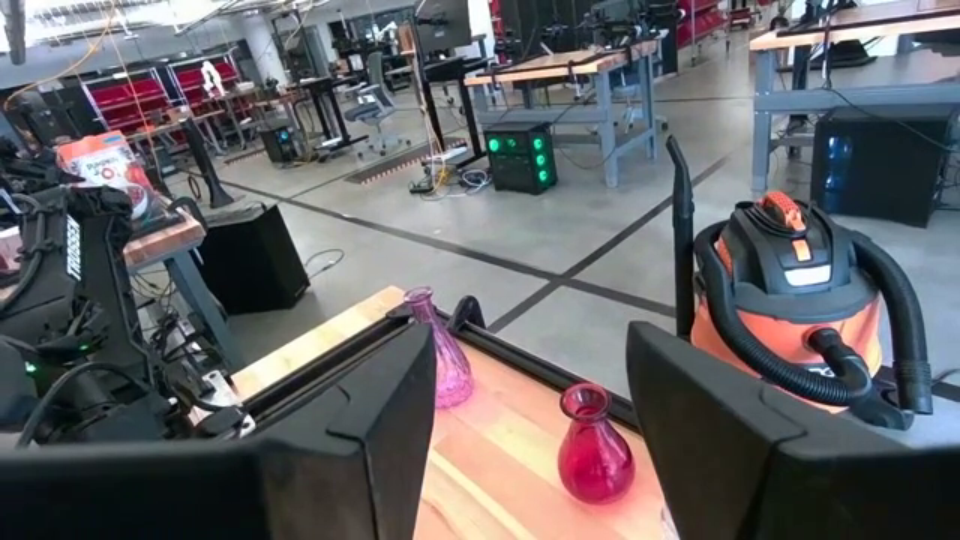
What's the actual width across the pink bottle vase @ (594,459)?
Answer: About 5.5 centimeters
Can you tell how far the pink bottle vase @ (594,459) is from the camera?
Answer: About 42.5 centimeters
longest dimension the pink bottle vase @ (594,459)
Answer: About 10.7 centimeters
